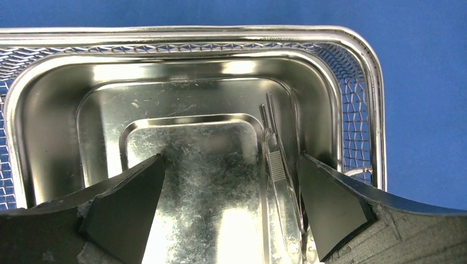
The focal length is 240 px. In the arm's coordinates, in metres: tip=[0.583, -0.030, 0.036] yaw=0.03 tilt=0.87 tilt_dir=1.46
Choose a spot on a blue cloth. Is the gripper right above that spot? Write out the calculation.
Blue cloth: pixel (418, 82)
Where the gripper would land: (228, 158)
Error right in the image ≈ 0.160 m
Error up in the image ≈ 0.056 m
Image right, in the arm's axes = (cos(yaw), sin(yaw)) = (cos(0.03), sin(0.03)) = (1.000, 0.030)
Image up, in the arm's axes = (-sin(yaw), cos(yaw)) = (-0.030, 1.000)
Move = error right × image right + error up × image up = 0.160 × (1.000, 0.030) + 0.056 × (-0.030, 1.000) = (0.158, 0.061) m
New position = tip + move = (0.583, -0.030) + (0.158, 0.061) = (0.741, 0.031) m
Distance to move = √(0.158² + 0.061²) = 0.169 m
Lined up (within 0.02 m)? 0.169 ≥ 0.02, so no
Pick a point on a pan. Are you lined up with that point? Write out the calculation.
Pan: pixel (49, 137)
Where the gripper would land: (228, 158)
Error right in the image ≈ -0.102 m
Error up in the image ≈ 0.015 m
Image right, in the arm's axes = (cos(yaw), sin(yaw)) = (cos(0.03), sin(0.03)) = (1.000, 0.030)
Image up, in the arm's axes = (-sin(yaw), cos(yaw)) = (-0.030, 1.000)
Move = error right × image right + error up × image up = -0.102 × (1.000, 0.030) + 0.015 × (-0.030, 1.000) = (-0.102, 0.012) m
New position = tip + move = (0.583, -0.030) + (-0.102, 0.012) = (0.481, -0.018) m
Distance to move = √((-0.102)² + 0.012²) = 0.103 m
Lined up (within 0.02 m)? 0.103 ≥ 0.02, so no
